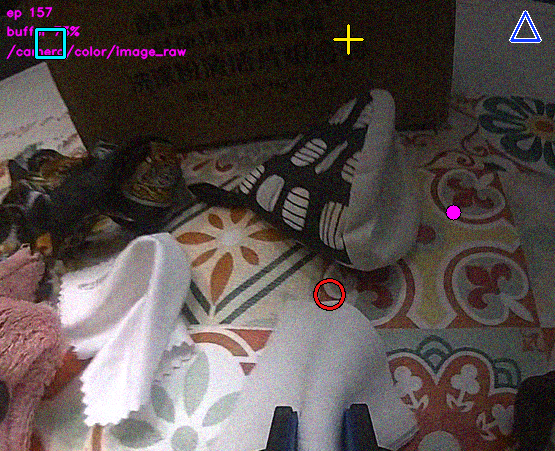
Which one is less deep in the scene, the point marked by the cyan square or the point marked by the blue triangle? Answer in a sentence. Out of the point marked by the cyan square and the point marked by the blue triangle, closest to the camera is the point marked by the cyan square.
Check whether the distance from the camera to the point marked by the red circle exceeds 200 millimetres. no
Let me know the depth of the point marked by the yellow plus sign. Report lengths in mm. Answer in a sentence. The picture puts the point marked by the yellow plus sign at a depth of 204 millimetres.
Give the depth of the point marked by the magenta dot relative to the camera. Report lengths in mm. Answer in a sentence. From the lens, the point marked by the magenta dot is about 191 millimetres away.
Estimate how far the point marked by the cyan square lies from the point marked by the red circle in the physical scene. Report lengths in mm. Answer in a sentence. The direct distance between the point marked by the red circle and the point marked by the cyan square works out to 210 millimetres.
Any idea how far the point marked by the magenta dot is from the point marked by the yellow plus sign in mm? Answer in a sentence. The direct distance between the point marked by the magenta dot and the point marked by the yellow plus sign works out to 103 millimetres.
